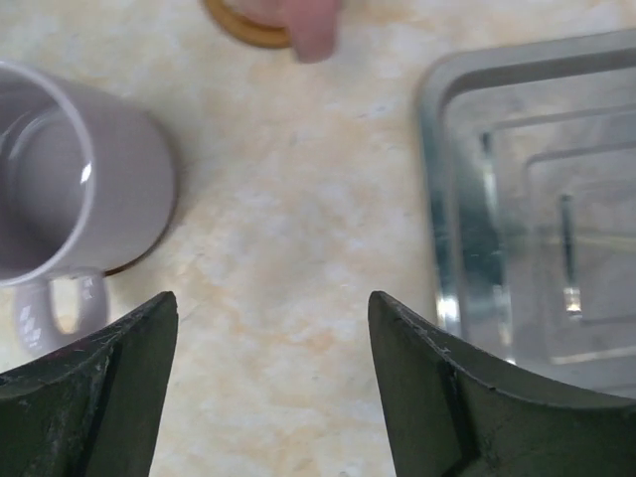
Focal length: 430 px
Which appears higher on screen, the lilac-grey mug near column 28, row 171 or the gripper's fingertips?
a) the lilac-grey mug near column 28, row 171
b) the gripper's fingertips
a
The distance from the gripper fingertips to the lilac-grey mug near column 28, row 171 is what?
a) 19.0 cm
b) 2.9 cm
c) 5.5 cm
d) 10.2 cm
a
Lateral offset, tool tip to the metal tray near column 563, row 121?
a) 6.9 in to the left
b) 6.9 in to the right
b
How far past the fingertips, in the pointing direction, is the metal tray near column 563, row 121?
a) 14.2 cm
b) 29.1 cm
a
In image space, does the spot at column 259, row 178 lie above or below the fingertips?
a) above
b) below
a
